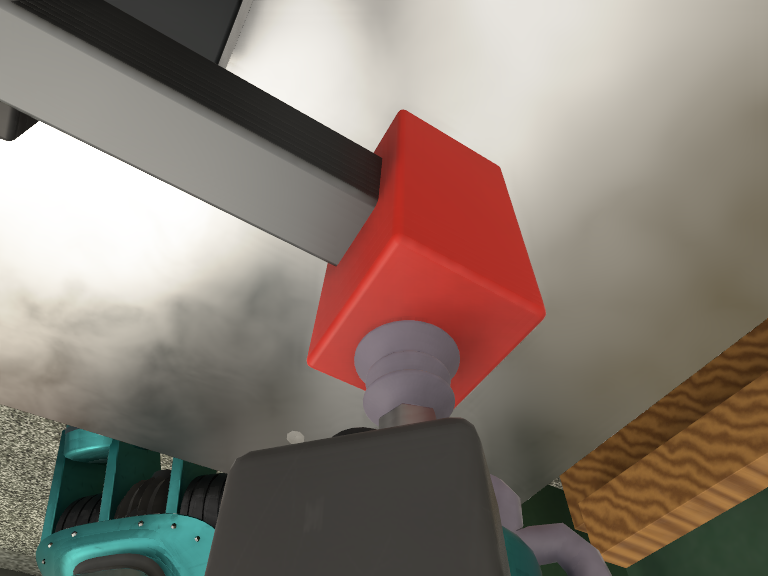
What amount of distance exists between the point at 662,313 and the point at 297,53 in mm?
301

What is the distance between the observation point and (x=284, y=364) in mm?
424

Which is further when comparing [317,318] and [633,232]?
[633,232]

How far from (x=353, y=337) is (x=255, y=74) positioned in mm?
215

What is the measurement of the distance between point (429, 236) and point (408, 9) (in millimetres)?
200

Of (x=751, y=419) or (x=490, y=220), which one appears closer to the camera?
(x=490, y=220)

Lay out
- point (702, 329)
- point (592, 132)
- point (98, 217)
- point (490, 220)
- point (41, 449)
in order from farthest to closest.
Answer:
point (41, 449)
point (702, 329)
point (98, 217)
point (592, 132)
point (490, 220)

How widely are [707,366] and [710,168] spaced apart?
3.868ft

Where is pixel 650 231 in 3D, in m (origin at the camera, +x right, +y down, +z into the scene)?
(0.170, -0.036, 0.353)

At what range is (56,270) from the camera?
369 mm

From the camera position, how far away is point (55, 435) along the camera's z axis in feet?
5.973

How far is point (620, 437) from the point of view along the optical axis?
1.462m

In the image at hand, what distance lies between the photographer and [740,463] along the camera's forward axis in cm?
107.9

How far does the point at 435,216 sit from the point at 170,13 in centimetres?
16.2

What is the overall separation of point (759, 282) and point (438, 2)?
288mm

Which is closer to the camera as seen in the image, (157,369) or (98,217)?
(98,217)

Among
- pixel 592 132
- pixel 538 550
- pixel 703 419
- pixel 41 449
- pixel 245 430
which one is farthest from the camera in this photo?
pixel 41 449

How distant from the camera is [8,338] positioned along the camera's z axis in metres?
0.406

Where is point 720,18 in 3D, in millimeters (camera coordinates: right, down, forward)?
(168, -135, 276)

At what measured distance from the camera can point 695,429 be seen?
3.911ft

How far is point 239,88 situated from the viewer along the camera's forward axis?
0.477 feet

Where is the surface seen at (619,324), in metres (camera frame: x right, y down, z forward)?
(0.171, 0.026, 0.401)

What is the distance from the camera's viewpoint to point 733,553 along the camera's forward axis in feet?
5.330
